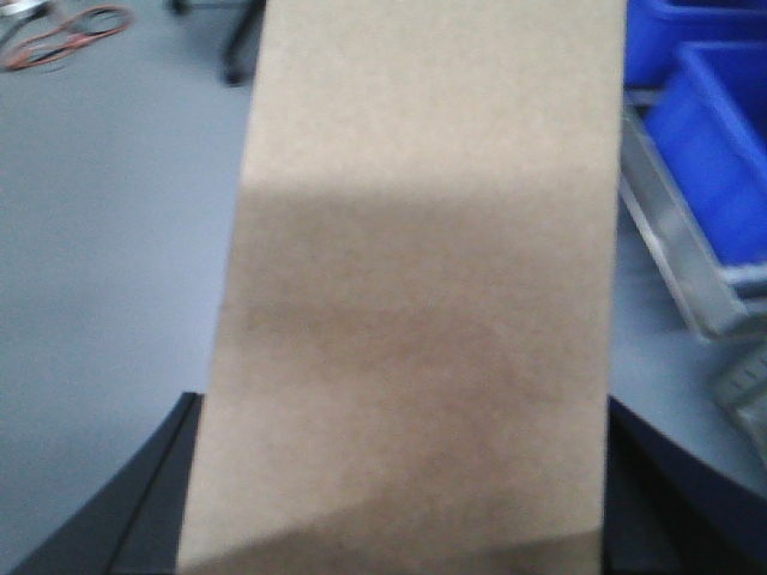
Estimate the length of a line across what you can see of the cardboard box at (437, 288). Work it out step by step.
True span ≈ 5.5 cm
Opposite edges: (226, 279), (608, 297)
Apparent span = √((608 − 226)² + (297 − 279)²) = 382 px
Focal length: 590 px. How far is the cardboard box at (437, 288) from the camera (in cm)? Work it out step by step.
Distance = focal length × true span ÷ apparent span = 590 × 5.5 ÷ 382 = 8.5 cm
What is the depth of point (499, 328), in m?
0.08
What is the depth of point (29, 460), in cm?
108.0
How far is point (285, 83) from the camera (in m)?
0.09
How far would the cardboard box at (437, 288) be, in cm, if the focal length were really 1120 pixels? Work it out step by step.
Distance = focal length × true span ÷ apparent span = 1120 × 5.5 ÷ 382 = 16.1 cm
